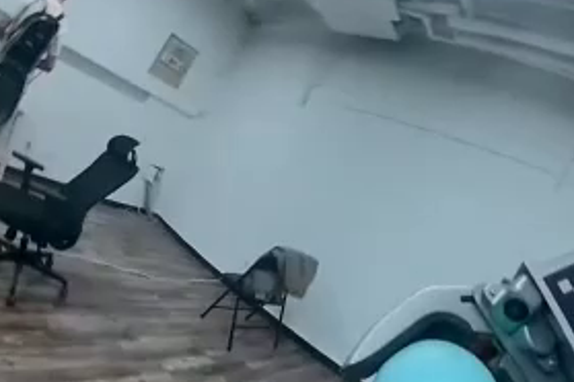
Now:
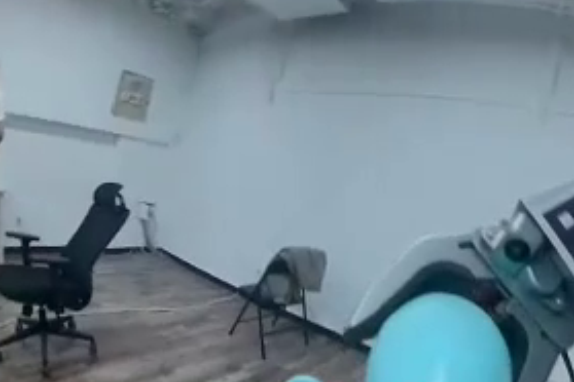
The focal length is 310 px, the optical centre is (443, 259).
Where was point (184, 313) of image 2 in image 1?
[161, 283]
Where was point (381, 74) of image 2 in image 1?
[415, 107]
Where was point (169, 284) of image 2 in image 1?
[155, 251]
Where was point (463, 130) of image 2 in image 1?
[480, 178]
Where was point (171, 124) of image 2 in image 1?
[203, 98]
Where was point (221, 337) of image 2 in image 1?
[192, 318]
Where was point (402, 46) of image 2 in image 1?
[441, 84]
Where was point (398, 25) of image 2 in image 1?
[442, 64]
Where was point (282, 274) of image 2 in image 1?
[270, 271]
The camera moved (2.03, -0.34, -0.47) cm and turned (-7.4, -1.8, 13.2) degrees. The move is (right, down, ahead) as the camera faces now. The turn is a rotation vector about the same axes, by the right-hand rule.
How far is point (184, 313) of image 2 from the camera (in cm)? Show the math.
In image 1: (161, 283)
Lens distortion: too large to triangulate
Depth: about 248.4 cm
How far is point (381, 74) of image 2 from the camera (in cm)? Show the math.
In image 1: (415, 107)
Lens distortion: too large to triangulate
Depth: about 267.5 cm
